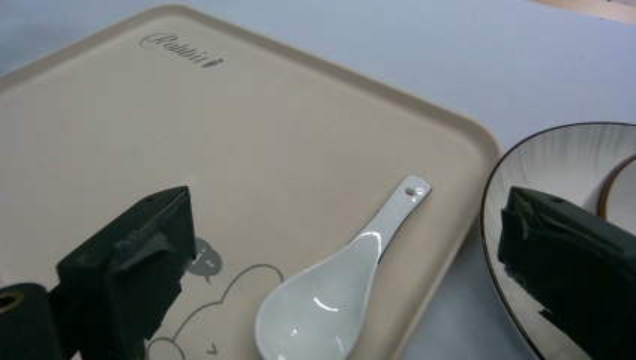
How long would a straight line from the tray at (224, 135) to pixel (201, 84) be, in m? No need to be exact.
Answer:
0.07
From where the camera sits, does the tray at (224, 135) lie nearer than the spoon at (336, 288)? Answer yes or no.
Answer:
No.
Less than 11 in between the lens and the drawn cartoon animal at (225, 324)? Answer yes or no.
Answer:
Yes.
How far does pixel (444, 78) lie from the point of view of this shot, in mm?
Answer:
280
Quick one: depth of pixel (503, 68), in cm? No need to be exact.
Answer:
29
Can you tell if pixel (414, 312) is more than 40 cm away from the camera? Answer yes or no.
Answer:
No.
